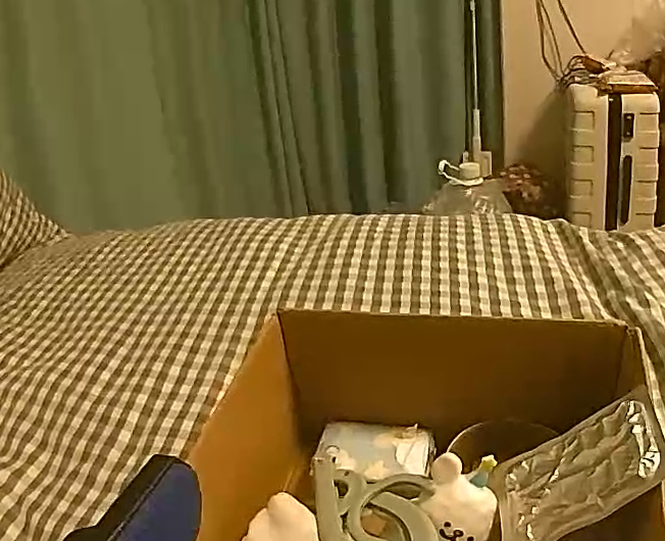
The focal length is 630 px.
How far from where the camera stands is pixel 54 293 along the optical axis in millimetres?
734

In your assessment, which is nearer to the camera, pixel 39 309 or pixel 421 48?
pixel 39 309

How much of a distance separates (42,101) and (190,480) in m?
1.360

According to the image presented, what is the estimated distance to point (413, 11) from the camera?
2162 millimetres

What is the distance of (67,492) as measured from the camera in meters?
0.444

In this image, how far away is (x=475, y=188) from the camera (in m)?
1.725

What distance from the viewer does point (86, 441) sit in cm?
48.9

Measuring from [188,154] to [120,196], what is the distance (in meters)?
0.367

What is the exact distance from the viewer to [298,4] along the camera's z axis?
2.238m

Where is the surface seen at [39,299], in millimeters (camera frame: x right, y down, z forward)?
(-368, 33, 723)

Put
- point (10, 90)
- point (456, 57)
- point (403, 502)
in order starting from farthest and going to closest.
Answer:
point (456, 57) > point (10, 90) > point (403, 502)

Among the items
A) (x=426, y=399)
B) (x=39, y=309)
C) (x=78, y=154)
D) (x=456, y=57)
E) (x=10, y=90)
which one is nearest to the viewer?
(x=426, y=399)

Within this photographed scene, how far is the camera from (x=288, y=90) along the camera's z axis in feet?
7.799

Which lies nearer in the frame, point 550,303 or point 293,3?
point 550,303

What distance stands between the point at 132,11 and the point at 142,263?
3.512 feet

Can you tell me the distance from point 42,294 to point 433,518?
2.020ft

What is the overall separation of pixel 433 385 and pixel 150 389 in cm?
27.1

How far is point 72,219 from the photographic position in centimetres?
138.4

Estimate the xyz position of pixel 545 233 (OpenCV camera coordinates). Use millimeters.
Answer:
(243, -44, 694)

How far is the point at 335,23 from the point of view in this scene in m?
2.238

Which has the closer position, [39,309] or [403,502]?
[403,502]

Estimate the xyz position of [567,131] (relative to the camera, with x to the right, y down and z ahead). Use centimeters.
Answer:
(73.6, -45.1, 187.3)

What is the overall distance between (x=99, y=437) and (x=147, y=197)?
1.275m
